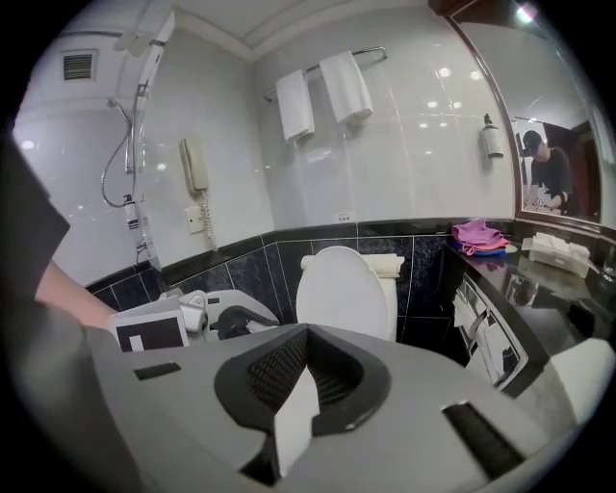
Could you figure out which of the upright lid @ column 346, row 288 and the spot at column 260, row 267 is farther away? The spot at column 260, row 267, I'd say.
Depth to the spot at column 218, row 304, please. Close to 15.3 centimeters.
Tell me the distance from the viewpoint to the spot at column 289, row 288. Estimated at 90.0 centimeters.
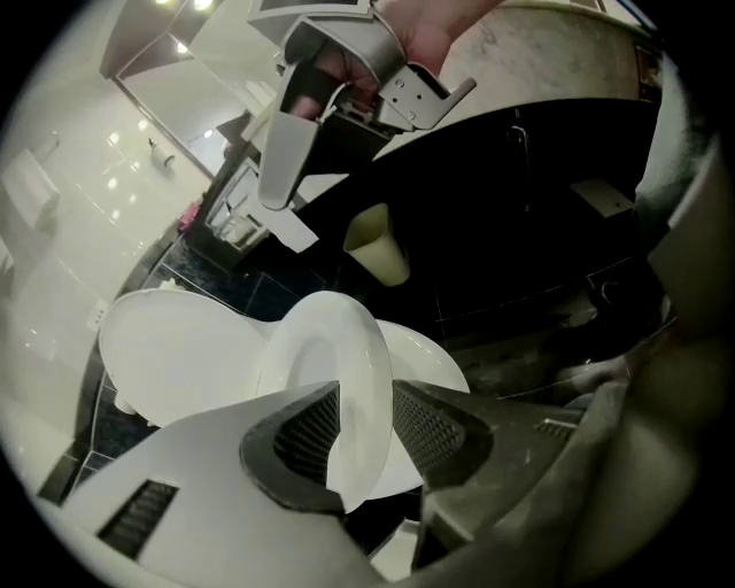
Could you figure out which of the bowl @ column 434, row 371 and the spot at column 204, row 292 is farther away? The spot at column 204, row 292, I'd say.
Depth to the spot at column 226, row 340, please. Close to 38.6 centimeters.
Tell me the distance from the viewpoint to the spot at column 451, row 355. Estimated at 56.8 centimeters.
